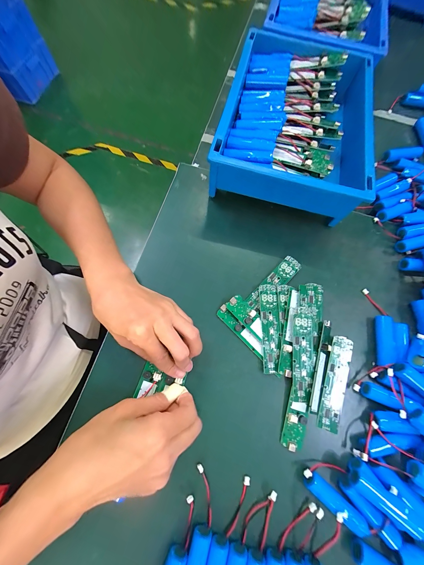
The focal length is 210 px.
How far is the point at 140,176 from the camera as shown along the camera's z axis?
1217 mm

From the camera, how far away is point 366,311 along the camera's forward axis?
0.31 metres

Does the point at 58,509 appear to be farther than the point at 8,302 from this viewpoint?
No

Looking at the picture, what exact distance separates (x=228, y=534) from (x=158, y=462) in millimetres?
135

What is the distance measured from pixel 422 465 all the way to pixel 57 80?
6.842ft

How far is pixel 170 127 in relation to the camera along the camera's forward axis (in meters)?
1.34

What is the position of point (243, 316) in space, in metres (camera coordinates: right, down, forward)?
(0.042, 0.046, 0.284)

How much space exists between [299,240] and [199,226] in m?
0.16

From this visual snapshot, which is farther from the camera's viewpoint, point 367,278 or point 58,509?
point 367,278

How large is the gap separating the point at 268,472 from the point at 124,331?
22.9cm

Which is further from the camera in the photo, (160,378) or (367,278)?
(367,278)

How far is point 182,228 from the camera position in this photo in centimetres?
32.7

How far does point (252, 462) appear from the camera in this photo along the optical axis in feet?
0.80

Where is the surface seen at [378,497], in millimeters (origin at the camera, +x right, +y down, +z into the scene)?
(169, 218, 216)

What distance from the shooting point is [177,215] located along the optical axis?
332 millimetres

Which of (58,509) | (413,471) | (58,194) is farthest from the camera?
(58,194)

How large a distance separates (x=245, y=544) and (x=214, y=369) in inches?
6.80

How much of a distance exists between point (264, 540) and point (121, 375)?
0.762 feet

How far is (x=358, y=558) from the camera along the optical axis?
0.21 m

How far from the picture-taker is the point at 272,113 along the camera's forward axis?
1.019ft

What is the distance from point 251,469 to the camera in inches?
9.55

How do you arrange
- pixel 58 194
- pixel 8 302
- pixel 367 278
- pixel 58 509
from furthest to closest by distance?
pixel 367 278 → pixel 58 194 → pixel 8 302 → pixel 58 509

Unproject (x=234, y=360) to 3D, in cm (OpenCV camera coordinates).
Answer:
(2.9, 10.1, 27.5)
